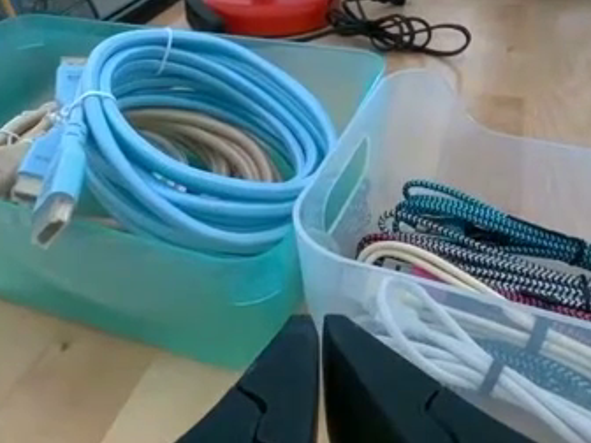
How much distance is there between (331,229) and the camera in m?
0.224

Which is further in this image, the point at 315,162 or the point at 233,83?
the point at 233,83

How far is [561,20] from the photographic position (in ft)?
1.803

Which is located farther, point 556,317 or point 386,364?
point 556,317

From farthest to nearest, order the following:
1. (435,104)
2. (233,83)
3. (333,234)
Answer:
(435,104) > (233,83) > (333,234)

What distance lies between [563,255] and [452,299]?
0.274ft

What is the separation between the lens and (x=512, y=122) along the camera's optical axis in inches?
15.65

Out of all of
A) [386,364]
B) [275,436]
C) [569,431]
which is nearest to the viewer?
[275,436]

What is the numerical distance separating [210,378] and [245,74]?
0.542 feet

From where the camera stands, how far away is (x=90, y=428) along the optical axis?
0.209 metres

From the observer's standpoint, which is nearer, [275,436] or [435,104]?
[275,436]

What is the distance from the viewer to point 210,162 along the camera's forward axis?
1.038 feet

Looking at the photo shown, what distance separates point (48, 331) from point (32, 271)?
1.26 inches

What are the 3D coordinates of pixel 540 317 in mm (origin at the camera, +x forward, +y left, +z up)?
(207, -87, -34)

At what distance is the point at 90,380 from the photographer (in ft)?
0.742

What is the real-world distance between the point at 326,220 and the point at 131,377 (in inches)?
4.03

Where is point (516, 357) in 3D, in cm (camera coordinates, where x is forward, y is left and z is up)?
(20.4, -7.7, -4.8)

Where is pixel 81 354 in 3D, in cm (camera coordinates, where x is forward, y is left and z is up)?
(23.7, 9.2, -5.7)

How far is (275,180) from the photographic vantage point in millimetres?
297

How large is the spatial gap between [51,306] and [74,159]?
8.1cm

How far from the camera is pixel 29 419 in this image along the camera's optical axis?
211 millimetres

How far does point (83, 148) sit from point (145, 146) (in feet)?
0.076

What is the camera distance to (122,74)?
0.884ft
